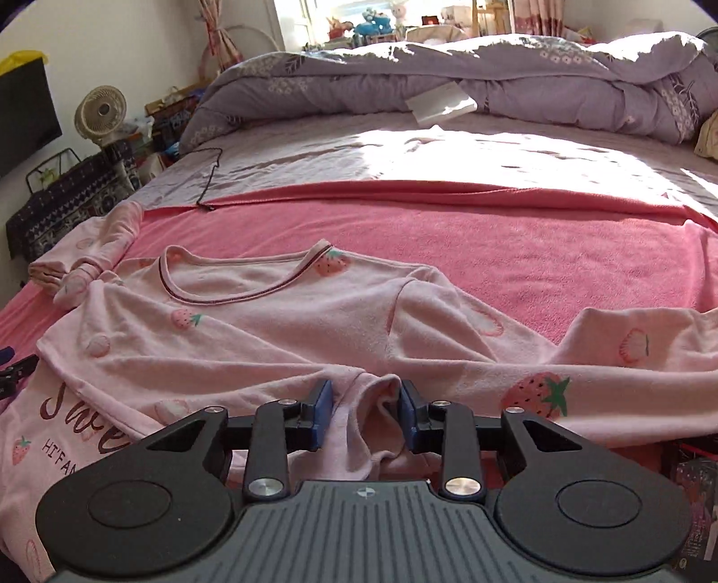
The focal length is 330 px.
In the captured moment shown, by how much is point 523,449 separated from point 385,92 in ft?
2.903

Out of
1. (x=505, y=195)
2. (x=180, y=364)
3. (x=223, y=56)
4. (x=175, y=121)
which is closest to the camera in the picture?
(x=180, y=364)

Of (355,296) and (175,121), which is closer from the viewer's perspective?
(355,296)

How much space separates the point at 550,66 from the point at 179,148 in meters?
1.140

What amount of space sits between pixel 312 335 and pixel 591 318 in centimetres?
16.3

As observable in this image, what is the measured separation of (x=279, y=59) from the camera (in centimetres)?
76.6

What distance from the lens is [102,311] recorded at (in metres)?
0.271

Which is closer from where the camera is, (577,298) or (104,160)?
(577,298)

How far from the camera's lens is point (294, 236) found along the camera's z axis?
33.5cm

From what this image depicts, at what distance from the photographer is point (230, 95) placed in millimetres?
836

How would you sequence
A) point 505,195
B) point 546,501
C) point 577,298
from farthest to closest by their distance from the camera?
point 505,195, point 577,298, point 546,501

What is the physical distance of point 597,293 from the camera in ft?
0.714

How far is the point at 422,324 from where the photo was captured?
18.7 cm

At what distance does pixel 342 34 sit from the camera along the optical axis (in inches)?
85.05

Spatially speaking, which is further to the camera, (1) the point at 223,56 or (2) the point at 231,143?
(1) the point at 223,56

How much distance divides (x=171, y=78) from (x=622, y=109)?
266.5 cm

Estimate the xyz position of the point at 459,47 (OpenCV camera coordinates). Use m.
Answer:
(0.249, -0.704, 0.671)

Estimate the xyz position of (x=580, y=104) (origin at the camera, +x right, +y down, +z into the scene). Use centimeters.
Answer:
(50.5, -48.5, 56.3)

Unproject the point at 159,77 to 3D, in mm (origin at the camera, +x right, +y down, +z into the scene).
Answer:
(-1465, -1650, 1610)

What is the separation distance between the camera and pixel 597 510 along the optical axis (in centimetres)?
4.1

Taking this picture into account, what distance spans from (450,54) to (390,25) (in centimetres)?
222.7

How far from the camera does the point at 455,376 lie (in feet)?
0.492

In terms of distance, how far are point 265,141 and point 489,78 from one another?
1.894ft
